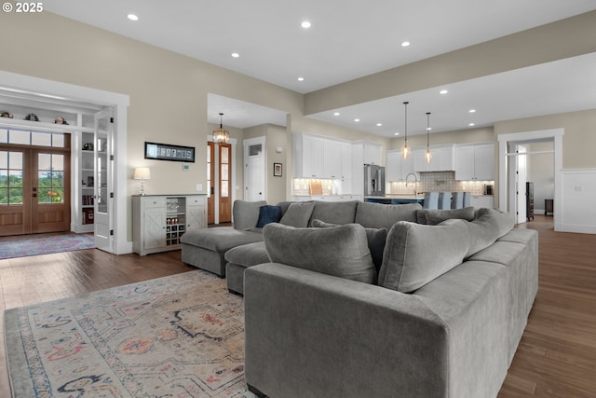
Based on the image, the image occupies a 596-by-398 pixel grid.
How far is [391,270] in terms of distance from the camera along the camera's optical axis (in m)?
1.29

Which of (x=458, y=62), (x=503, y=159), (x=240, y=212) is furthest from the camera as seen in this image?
(x=503, y=159)

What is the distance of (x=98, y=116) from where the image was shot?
5.49 m

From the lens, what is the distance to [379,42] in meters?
5.04

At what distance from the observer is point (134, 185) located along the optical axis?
5164 mm

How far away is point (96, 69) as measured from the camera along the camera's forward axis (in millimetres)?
4676

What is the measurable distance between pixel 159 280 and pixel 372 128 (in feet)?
24.8

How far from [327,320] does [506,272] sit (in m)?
1.02

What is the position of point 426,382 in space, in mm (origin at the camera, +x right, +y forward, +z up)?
(404, 976, -574)

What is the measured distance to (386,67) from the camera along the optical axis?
616 centimetres

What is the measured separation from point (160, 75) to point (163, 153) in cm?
134

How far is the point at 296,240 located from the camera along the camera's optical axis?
154 centimetres

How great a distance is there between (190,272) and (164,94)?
10.8ft

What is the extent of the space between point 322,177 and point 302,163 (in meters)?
0.95

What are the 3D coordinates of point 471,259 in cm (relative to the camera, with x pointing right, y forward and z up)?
(99, 178, -35)

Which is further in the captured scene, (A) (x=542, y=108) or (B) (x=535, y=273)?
(A) (x=542, y=108)

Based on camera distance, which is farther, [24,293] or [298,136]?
[298,136]

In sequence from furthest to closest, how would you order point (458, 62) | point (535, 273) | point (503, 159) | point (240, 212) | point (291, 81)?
point (503, 159)
point (291, 81)
point (458, 62)
point (240, 212)
point (535, 273)

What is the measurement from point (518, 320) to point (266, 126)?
7.91 meters

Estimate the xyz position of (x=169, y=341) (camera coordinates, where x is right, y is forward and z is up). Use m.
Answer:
(-0.89, 2.17, -0.99)

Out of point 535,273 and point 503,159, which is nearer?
point 535,273

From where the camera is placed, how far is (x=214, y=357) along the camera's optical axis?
1967mm

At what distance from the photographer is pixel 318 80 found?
687 cm
